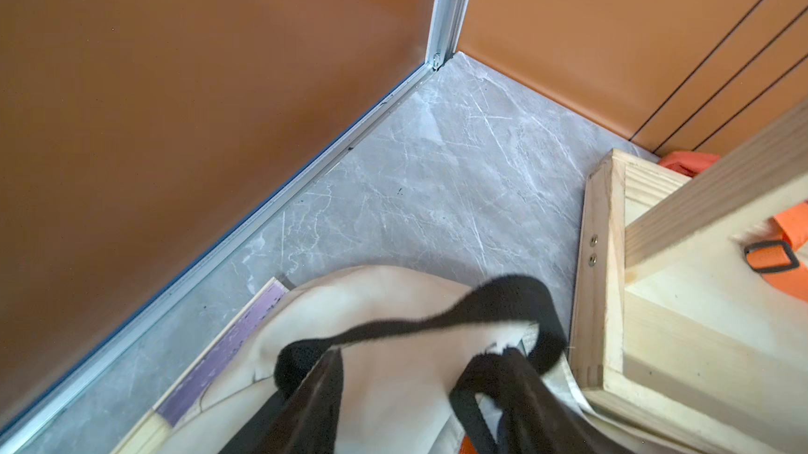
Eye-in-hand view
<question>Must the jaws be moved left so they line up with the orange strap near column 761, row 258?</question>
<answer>no</answer>
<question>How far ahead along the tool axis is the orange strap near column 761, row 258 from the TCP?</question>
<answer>21 cm</answer>
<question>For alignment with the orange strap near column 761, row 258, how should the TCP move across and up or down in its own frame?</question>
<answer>right: 36 cm / down: 13 cm</answer>
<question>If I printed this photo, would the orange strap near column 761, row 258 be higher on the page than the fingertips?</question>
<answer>yes</answer>
